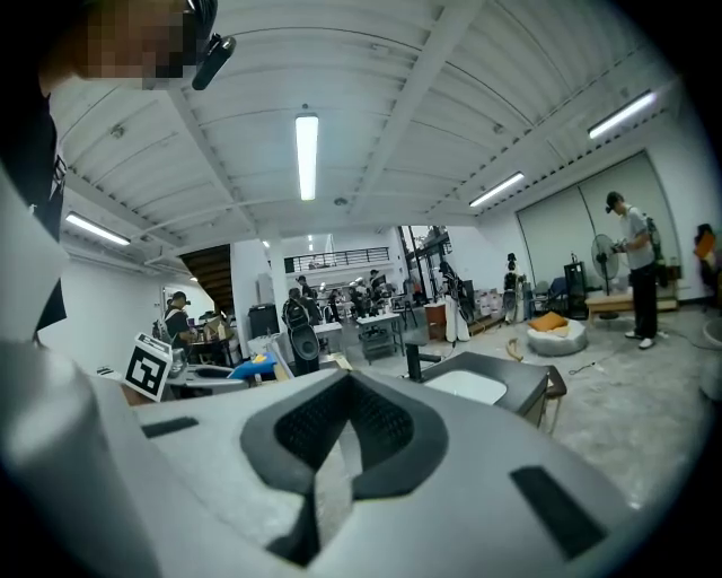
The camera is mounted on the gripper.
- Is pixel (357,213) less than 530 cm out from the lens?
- Yes
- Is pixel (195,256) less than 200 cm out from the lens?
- No
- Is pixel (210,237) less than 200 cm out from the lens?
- No
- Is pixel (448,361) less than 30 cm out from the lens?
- No
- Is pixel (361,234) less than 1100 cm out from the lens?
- Yes
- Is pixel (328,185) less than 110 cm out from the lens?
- No
